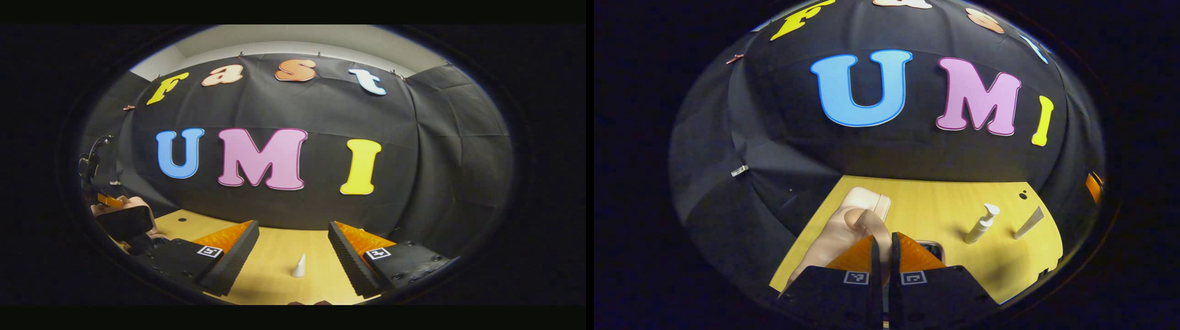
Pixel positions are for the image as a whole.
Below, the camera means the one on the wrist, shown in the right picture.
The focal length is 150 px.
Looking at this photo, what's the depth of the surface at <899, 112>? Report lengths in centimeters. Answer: Roughly 45.2 cm from the viewpoint.
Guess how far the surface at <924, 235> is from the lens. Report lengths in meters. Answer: Its depth is about 0.443 m.
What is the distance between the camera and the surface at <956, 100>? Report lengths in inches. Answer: Roughly 15.6 in.
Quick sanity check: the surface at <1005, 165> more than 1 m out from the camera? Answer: no
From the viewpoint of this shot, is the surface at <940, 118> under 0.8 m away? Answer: yes
